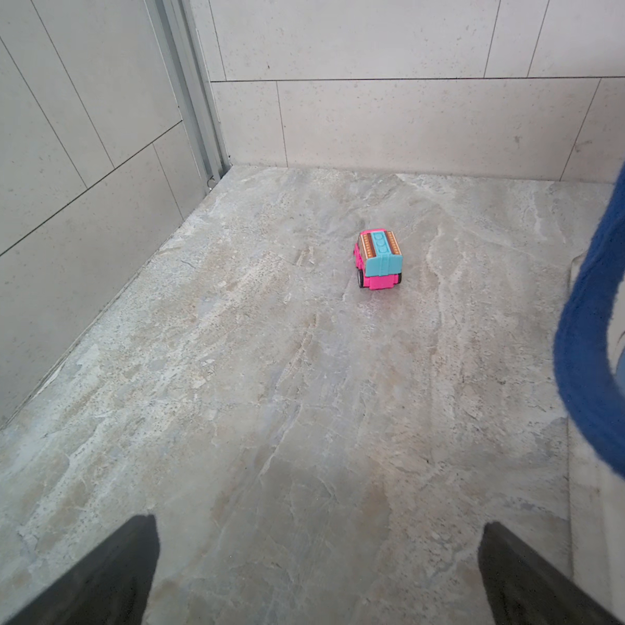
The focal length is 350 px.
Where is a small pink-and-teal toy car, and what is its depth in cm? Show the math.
Location: (377, 250)
Endpoints: (374, 230), (382, 288)
Size in pixels = √((382 − 374)² + (288 − 230)²) = 59 px
Physical size ≈ 3.9 cm
Depth = focal length × physical size ÷ size in pixels = 350 × 3.9 ÷ 59 = 23.1 cm
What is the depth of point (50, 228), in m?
0.277
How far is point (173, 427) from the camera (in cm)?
20.0
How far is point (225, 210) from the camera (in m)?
0.351
